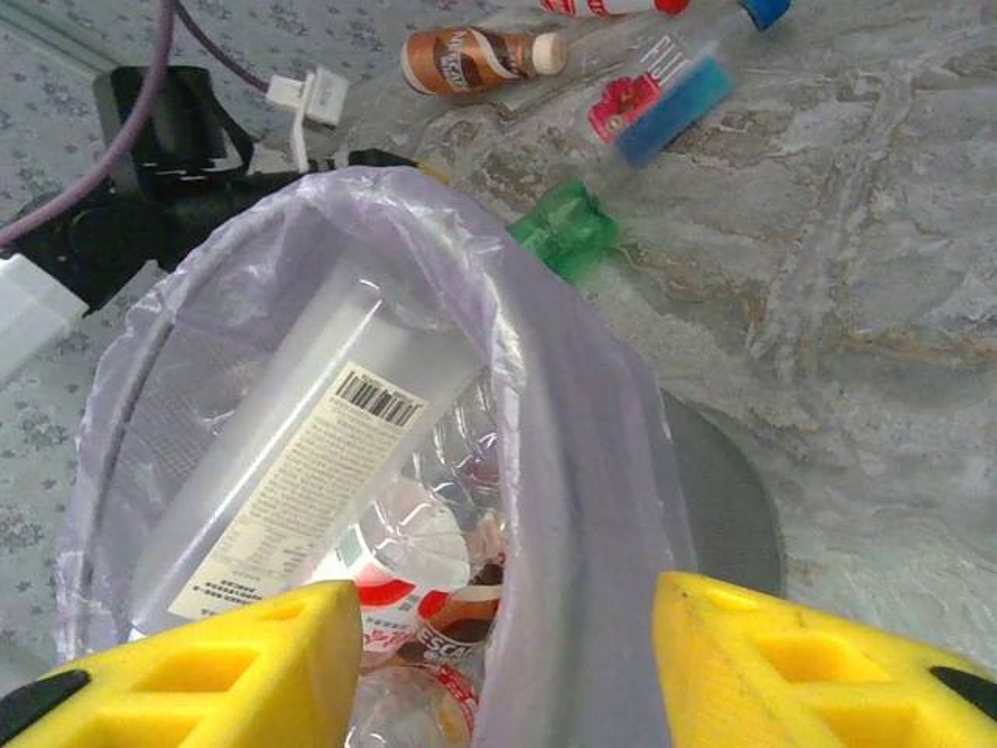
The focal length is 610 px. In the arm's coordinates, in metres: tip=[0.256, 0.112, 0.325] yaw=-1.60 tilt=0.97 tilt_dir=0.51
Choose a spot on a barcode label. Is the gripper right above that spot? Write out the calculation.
Barcode label: pixel (362, 390)
Where the gripper would land: (856, 588)
Error right in the picture ~ -0.095 m
Error up in the picture ~ 0.067 m
Picture right, in the arm's axes = (cos(yaw), sin(yaw)) = (cos(-1.60), sin(-1.60)) = (-0.029, -1.000)
Picture up, in the arm's axes = (-sin(yaw), cos(yaw)) = (1.000, -0.029)
Move = error right * picture right + error up * picture up = -0.095 * (-0.029, -1.000) + 0.067 * (1.000, -0.029) = (0.070, 0.093) m
Goal = tip + move = (0.256, 0.112) + (0.070, 0.093) = (0.326, 0.205) m
Length of the move = sqrt(0.070**2 + 0.093**2) = 0.116 m
Lined up (within 0.02 m)? 0.116 >= 0.02, so no
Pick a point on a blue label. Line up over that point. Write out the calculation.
Blue label: pixel (704, 86)
Where the gripper would land: (856, 588)
Error right in the picture ~ -0.025 m
Error up in the picture ~ 0.336 m
Picture right, in the arm's axes = (cos(yaw), sin(yaw)) = (cos(-1.60), sin(-1.60)) = (-0.029, -1.000)
Picture up, in the arm's axes = (-sin(yaw), cos(yaw)) = (1.000, -0.029)
Move = error right * picture right + error up * picture up = -0.025 * (-0.029, -1.000) + 0.336 * (1.000, -0.029) = (0.337, 0.015) m
Goal = tip + move = (0.256, 0.112) + (0.337, 0.015) = (0.593, 0.127) m
Length of the move = sqrt(0.337**2 + 0.015**2) = 0.337 m
Lined up before moving (within 0.02 m)? 0.337 >= 0.02, so no
